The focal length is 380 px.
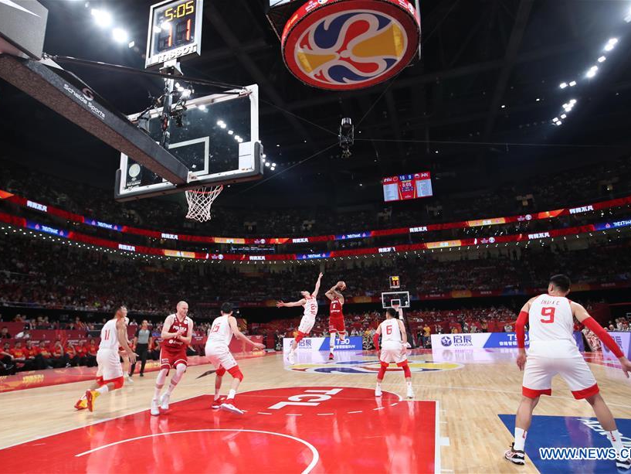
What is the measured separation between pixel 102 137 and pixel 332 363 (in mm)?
12938

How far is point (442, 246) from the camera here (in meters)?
35.7

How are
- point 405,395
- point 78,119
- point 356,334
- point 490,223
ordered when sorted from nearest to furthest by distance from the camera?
1. point 78,119
2. point 405,395
3. point 356,334
4. point 490,223

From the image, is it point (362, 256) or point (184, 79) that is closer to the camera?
point (184, 79)

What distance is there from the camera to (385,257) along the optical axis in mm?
41718

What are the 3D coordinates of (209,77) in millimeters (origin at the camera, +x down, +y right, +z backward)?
(-8957, -5954, -21148)

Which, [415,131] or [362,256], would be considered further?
[362,256]

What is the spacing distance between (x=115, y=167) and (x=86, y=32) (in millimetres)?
18688

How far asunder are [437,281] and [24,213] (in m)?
33.3

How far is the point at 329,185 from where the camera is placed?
41.7 m

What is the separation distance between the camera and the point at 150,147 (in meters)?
4.93

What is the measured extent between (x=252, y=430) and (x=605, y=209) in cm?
3680

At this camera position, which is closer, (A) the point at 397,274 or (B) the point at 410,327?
(B) the point at 410,327

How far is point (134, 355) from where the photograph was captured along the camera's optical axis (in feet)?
26.5

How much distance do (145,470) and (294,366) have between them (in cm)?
1096

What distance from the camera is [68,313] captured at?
23112 mm

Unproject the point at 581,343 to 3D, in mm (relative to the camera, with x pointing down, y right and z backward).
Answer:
(5256, 13106, -18599)

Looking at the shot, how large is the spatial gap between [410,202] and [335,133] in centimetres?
1261

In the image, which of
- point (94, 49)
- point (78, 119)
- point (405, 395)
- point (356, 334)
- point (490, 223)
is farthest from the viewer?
point (490, 223)

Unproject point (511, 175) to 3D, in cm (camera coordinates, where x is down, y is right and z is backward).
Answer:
(-600, 1931, -3708)

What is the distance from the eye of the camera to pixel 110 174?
109 feet

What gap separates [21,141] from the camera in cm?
2726

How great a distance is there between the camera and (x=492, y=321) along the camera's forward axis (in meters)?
26.1
